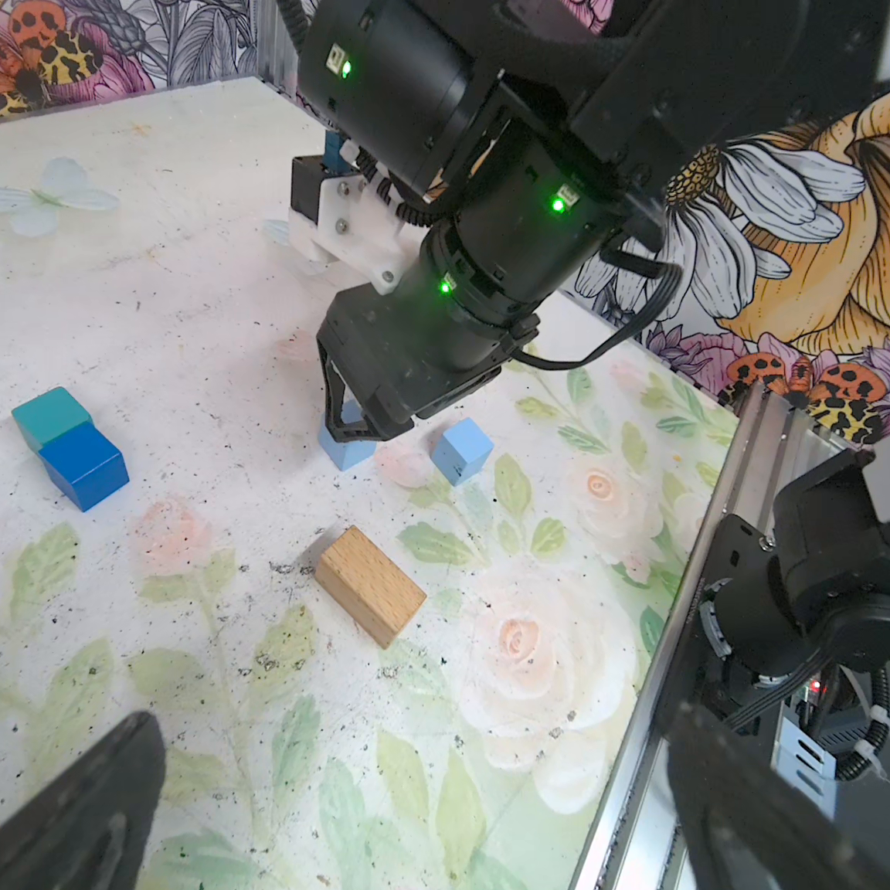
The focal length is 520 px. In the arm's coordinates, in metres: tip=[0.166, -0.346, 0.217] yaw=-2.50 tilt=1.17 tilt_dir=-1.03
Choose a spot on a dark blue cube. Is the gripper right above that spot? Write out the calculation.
Dark blue cube: pixel (85, 461)
Where the gripper would land: (306, 848)
Offset right in the image: about -0.148 m
Offset up in the image: about 0.162 m
Image right, in the arm's axes = (cos(yaw), sin(yaw)) = (cos(-2.50), sin(-2.50)) = (-0.801, -0.598)
Image up, in the arm's axes = (-sin(yaw), cos(yaw)) = (0.598, -0.801)
Move = offset right * image right + offset up * image up = -0.148 * (-0.801, -0.598) + 0.162 * (0.598, -0.801) = (0.215, -0.041) m
New position = tip + move = (0.166, -0.346) + (0.215, -0.041) = (0.381, -0.387) m
Distance to move = sqrt(0.215^2 + (-0.041)^2) = 0.219 m
Lined up (within 0.02 m)? 0.219 >= 0.02, so no
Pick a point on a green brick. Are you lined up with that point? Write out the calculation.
Green brick: pixel (49, 416)
Where the gripper would land: (306, 848)
Offset right in the image: about -0.176 m
Offset up in the image: about 0.186 m
Image right, in the arm's axes = (cos(yaw), sin(yaw)) = (cos(-2.50), sin(-2.50)) = (-0.801, -0.598)
Image up, in the arm's axes = (-sin(yaw), cos(yaw)) = (0.598, -0.801)
Move = offset right * image right + offset up * image up = -0.176 * (-0.801, -0.598) + 0.186 * (0.598, -0.801) = (0.252, -0.044) m
New position = tip + move = (0.166, -0.346) + (0.252, -0.044) = (0.418, -0.390) m
Distance to move = sqrt(0.252^2 + (-0.044)^2) = 0.256 m
Lined up (within 0.02 m)? 0.256 >= 0.02, so no
